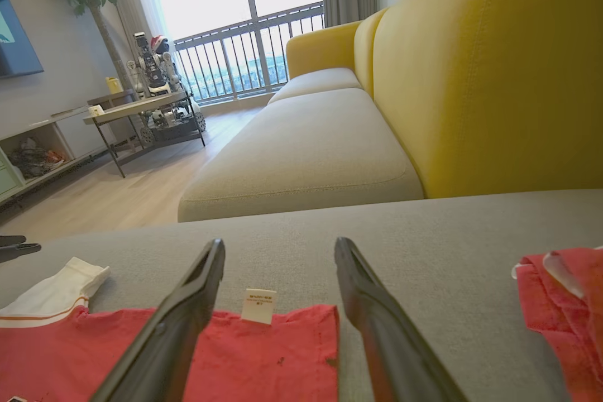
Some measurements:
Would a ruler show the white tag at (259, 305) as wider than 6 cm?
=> no
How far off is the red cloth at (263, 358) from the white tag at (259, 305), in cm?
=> 5 cm
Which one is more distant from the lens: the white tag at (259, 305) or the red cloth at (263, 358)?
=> the white tag
